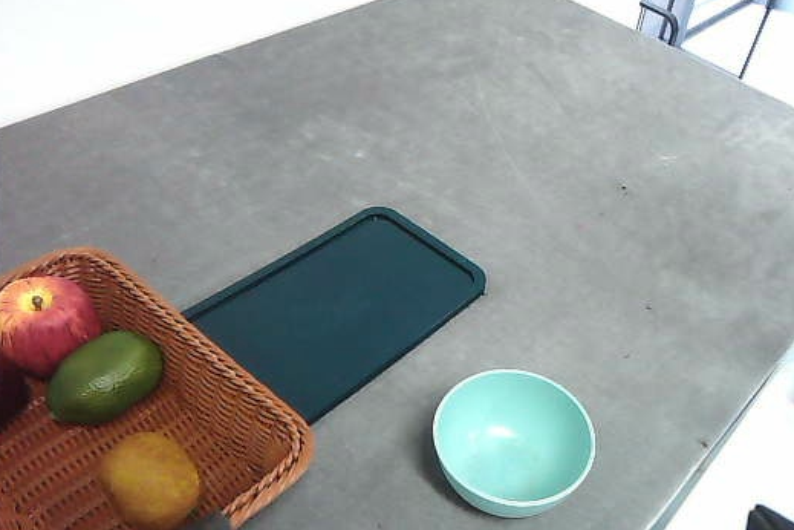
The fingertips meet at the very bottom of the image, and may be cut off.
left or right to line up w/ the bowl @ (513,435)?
Right
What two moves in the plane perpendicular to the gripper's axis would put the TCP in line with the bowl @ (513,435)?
Right by 0.016 m, then down by 0.185 m
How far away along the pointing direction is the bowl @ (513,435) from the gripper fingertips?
0.405 m
